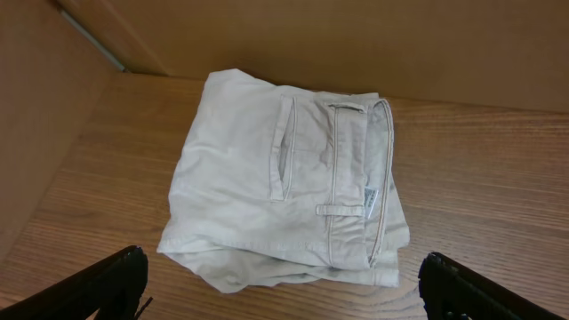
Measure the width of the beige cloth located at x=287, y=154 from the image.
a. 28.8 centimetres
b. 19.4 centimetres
a
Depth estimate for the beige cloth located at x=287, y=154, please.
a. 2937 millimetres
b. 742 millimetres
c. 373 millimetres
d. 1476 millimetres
c
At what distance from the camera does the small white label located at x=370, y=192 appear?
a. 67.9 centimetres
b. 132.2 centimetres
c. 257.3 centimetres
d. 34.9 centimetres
d
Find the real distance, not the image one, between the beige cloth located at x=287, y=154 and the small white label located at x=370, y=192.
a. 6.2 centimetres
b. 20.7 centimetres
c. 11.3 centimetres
c
